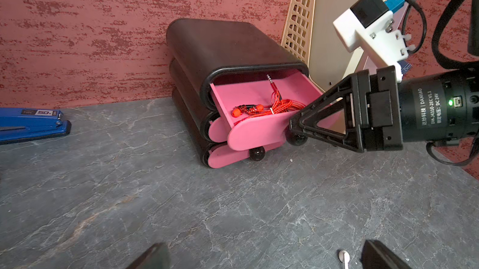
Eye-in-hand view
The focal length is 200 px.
forward TCP travel left to the white earbud located at (344, 255) - 13.6 centimetres
the white earbud located at (344, 255) offset above or below gripper aim (wrist camera) - 20.1 centimetres down
lateral correction for the white earbud located at (344, 255) - Right
